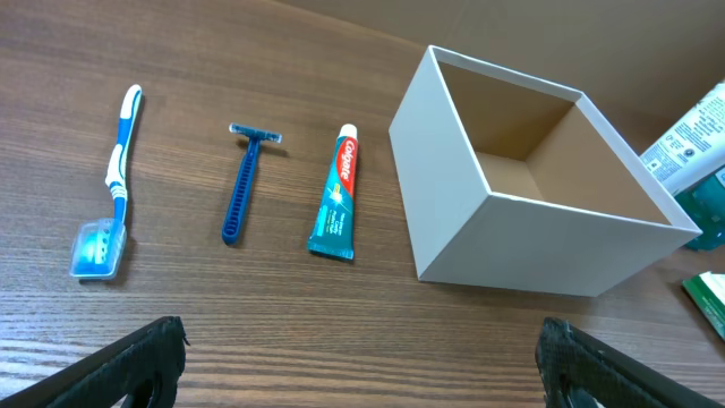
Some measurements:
Please estimate how far the box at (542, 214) lies ahead of the gripper tips along its pointing axis.
(A) 0.032m (B) 0.275m (C) 0.066m (D) 0.135m

D

The box, relative to the gripper: left side or right side?
(A) right (B) left

A

